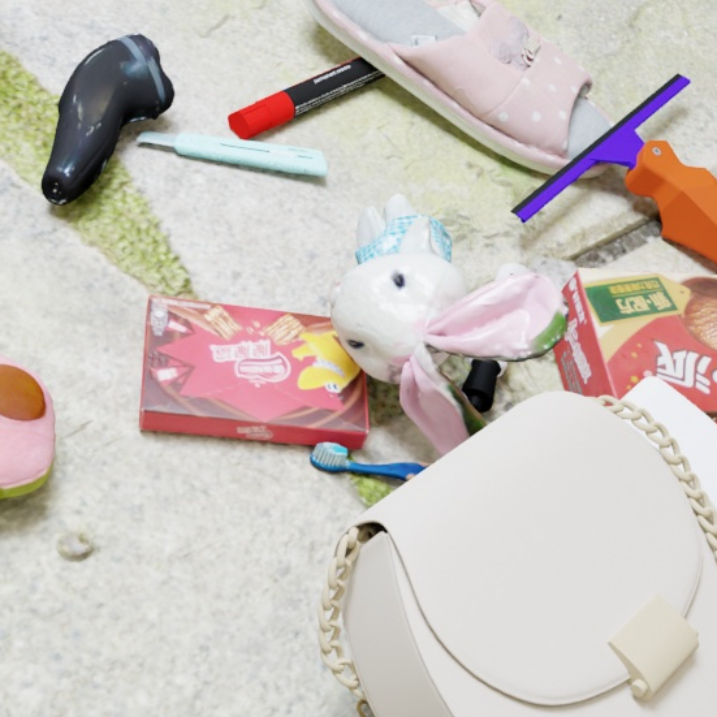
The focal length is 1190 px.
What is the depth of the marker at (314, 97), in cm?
86.5
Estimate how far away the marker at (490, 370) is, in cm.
78.2
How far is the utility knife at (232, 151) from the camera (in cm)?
81.6
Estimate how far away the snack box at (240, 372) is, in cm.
71.7
